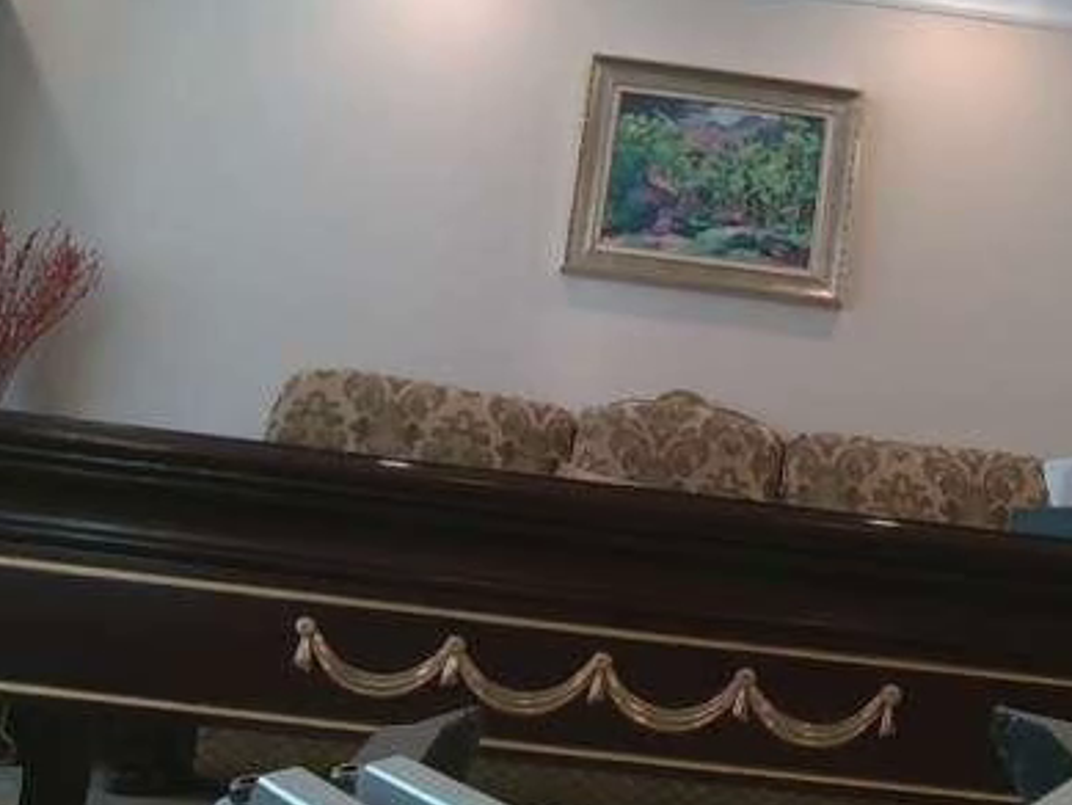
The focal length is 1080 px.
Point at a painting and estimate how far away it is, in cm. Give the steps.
Location: (715, 180)
Endpoints: (579, 163), (849, 199)
Apparent size = sqrt((849 - 579)^2 + (199 - 163)^2) = 272 px
Actual size ≈ 78.3 cm
Depth = focal length * actual size / apparent size = 1080 * 78.3 / 272 = 310.9 cm
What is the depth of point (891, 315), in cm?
307.2
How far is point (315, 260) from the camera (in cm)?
303.0
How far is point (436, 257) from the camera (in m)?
3.046
